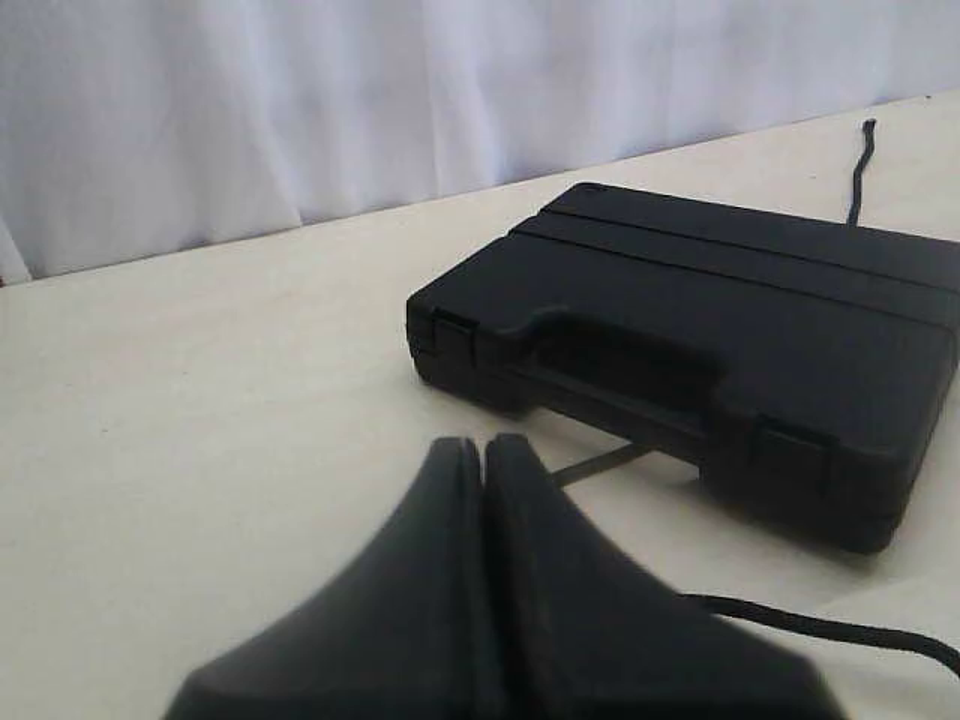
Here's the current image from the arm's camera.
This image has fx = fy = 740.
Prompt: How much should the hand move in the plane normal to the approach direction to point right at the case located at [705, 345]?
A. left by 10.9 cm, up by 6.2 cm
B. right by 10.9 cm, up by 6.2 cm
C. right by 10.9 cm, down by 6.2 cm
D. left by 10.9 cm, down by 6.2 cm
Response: C. right by 10.9 cm, down by 6.2 cm

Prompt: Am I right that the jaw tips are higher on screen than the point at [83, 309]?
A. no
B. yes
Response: A. no

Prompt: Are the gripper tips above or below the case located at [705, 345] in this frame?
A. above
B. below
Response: B. below

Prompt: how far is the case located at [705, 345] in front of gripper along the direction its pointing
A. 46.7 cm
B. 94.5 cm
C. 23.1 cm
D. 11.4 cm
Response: C. 23.1 cm

